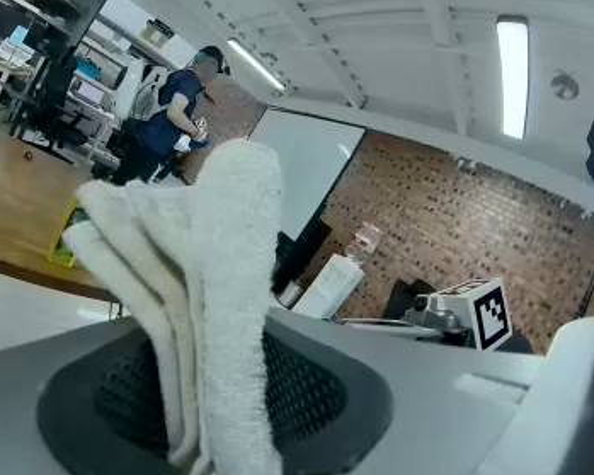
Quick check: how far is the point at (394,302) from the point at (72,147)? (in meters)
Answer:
Approx. 4.099 meters.
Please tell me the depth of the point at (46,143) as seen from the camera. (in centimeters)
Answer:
Approx. 179.2 centimeters.
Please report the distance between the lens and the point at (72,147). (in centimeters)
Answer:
Approx. 228.8 centimeters.
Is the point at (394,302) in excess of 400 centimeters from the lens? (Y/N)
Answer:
N.
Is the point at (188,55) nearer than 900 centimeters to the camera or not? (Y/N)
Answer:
Y.
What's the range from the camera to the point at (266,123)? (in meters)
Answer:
Approx. 2.319 meters.
